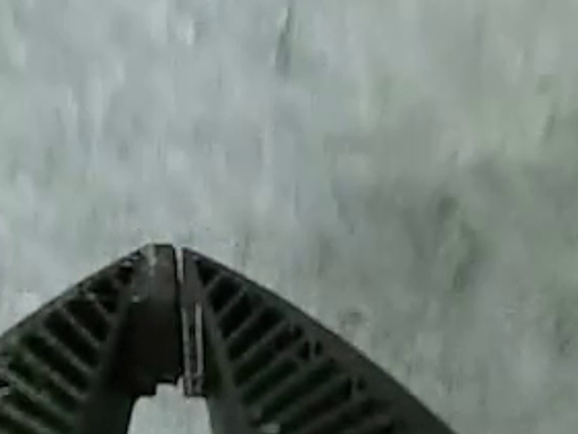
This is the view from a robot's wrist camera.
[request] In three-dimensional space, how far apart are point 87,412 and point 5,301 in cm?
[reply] 9.0
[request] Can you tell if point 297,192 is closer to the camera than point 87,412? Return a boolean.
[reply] false
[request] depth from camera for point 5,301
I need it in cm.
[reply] 18.3
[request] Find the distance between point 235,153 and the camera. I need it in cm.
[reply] 18.4
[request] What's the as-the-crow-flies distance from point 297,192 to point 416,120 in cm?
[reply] 2.7
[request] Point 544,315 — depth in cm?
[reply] 18.1
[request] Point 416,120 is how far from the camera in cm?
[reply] 18.3
